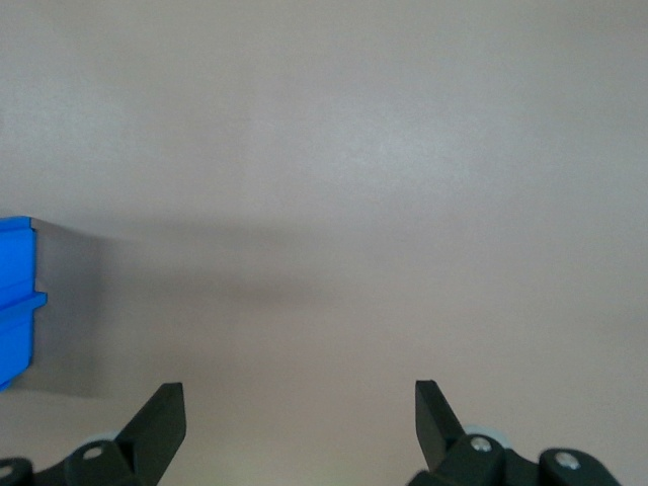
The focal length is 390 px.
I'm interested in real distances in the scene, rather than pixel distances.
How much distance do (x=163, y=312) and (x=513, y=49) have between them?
0.649 m

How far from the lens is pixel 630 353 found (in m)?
0.630

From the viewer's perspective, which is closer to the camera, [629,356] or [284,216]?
[284,216]

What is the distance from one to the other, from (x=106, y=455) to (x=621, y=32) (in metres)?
0.745

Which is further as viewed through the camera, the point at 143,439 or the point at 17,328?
the point at 17,328

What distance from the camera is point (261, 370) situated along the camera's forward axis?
62.4cm

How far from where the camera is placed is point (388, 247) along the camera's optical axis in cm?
59.7

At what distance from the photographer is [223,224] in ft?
1.927

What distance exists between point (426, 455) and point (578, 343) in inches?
24.62

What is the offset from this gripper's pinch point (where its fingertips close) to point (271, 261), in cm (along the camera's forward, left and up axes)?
(43.4, 7.2, 3.4)

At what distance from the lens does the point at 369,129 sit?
569mm

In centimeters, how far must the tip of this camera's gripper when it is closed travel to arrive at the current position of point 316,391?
50.0

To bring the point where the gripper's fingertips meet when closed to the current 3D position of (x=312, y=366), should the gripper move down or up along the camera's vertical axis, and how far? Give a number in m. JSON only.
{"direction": "down", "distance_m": 0.134}

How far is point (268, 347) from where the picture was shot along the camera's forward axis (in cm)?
61.9

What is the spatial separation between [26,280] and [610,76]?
2.960 ft

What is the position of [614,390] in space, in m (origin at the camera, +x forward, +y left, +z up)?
(0.640, -0.474, -0.240)

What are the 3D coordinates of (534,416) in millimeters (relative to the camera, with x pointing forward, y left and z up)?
(645, -345, -286)

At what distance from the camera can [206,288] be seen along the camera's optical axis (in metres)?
0.602

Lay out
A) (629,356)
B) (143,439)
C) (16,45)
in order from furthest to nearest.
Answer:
(629,356) → (16,45) → (143,439)

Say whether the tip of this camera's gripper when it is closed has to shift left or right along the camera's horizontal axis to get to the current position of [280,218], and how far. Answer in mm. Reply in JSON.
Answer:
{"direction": "left", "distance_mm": 57}

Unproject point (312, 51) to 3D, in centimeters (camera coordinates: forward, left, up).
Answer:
(55.1, 2.0, 27.3)

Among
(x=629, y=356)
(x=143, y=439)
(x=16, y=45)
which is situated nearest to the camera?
(x=143, y=439)

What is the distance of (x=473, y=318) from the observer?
0.616 m

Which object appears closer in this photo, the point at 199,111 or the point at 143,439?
the point at 143,439

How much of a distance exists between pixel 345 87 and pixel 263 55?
12.4 centimetres

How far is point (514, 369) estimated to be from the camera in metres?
0.631

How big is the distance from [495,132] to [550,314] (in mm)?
300
